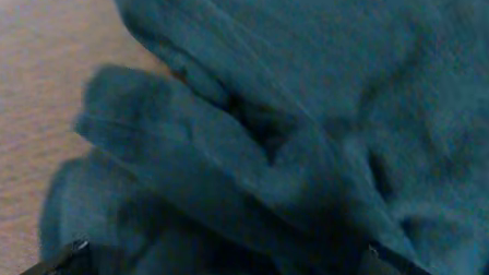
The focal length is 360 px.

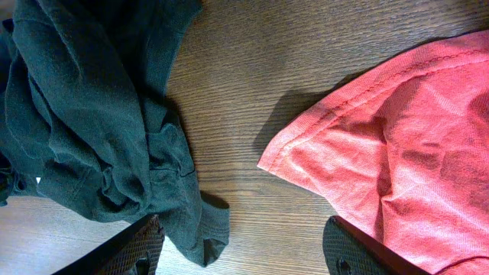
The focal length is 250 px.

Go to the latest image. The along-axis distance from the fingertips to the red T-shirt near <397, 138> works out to 4.6 centimetres.
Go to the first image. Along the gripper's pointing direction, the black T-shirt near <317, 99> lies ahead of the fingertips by 4.9 centimetres.
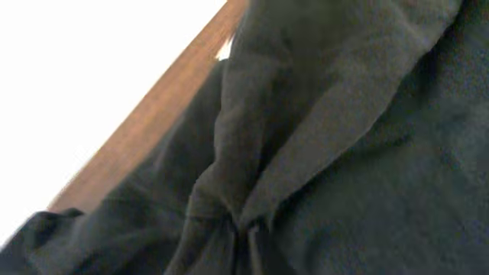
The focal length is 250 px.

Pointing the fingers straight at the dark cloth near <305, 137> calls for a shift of 2.8 centimetres to the right and 2.3 centimetres up.
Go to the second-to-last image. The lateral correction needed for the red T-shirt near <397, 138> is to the right.
